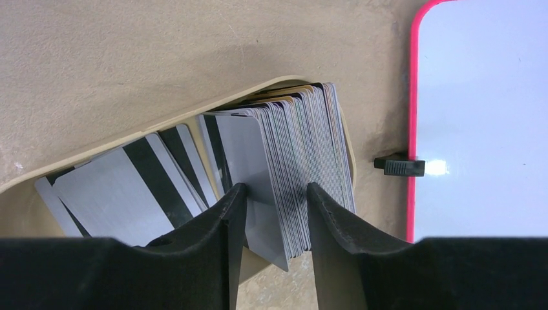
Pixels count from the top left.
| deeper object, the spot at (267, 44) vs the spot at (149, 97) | spot at (267, 44) |
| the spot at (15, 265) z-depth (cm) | 3.2 |
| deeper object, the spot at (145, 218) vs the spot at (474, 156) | spot at (474, 156) |
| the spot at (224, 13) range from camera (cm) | 17.1 |
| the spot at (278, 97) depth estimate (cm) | 14.3 |
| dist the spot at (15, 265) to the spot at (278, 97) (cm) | 12.2 |
